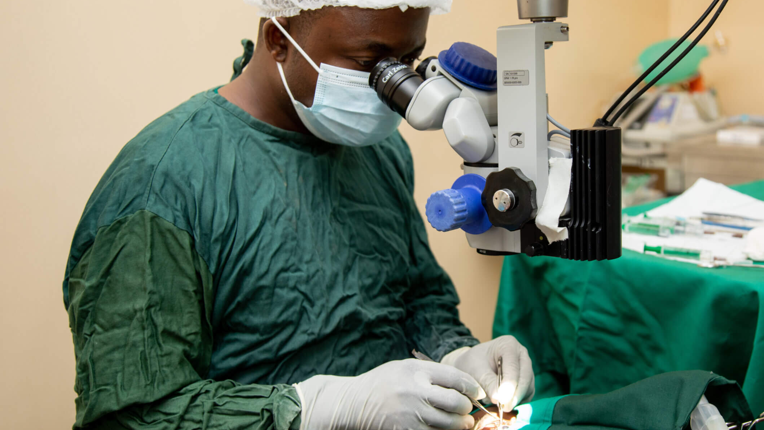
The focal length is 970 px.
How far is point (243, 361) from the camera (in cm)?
119.2
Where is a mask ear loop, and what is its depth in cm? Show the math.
Position in the image: (281, 65)
Opposite edges: (274, 16), (297, 107)
Apparent size = √((297 - 274)² + (107 - 16)²) = 94 px
True size ≈ 12.0 cm
Distance from the camera = focal length · true size / apparent size = 970 · 12.0 / 94 = 123.8 cm
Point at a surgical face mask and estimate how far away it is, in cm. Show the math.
Position in the image: (342, 105)
Opposite edges: (272, 21), (384, 138)
Apparent size = √((384 - 272)² + (138 - 21)²) = 162 px
True size ≈ 20.8 cm
Distance from the camera = focal length · true size / apparent size = 970 · 20.8 / 162 = 124.5 cm
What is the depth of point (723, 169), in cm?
234.0
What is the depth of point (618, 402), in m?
1.139
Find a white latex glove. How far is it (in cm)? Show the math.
Position in the image: (387, 403)
Opposite edges: (302, 412), (483, 392)
Apparent size = √((483 - 302)² + (412 - 392)²) = 182 px
True size ≈ 21.5 cm
Distance from the camera = focal length · true size / apparent size = 970 · 21.5 / 182 = 114.6 cm
